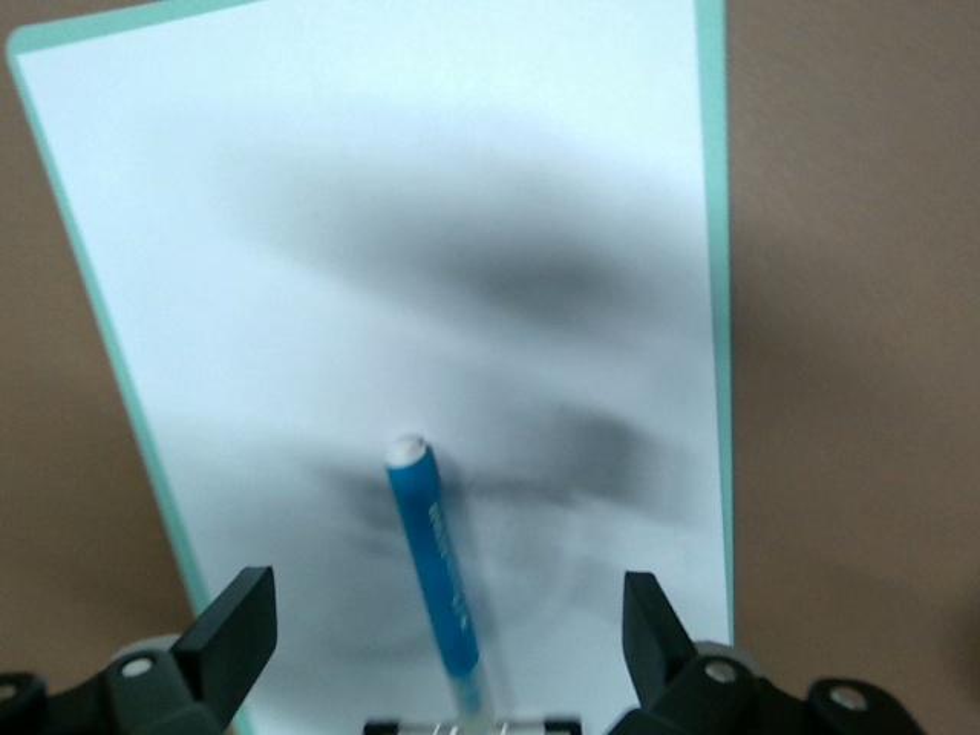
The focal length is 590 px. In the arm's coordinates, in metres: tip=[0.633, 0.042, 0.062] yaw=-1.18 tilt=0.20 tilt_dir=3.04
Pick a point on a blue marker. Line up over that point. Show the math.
Blue marker: pixel (414, 475)
Going straight down, the gripper lands at: (478, 484)
Error right in the picture ~ -0.021 m
Error up in the picture ~ 0.009 m
Picture right, in the arm's axes = (cos(yaw), sin(yaw)) = (cos(-1.18), sin(-1.18)) = (0.381, -0.925)
Picture up, in the arm's axes = (-sin(yaw), cos(yaw)) = (0.925, 0.381)
Move = error right * picture right + error up * picture up = -0.021 * (0.381, -0.925) + 0.009 * (0.925, 0.381) = (0.000, 0.023) m
Goal = tip + move = (0.633, 0.042) + (0.000, 0.023) = (0.633, 0.065) m
Length of the move = sqrt(0.000**2 + 0.023**2) = 0.023 m
Lined up to begin with (within 0.02 m)? 0.023 >= 0.02, so no
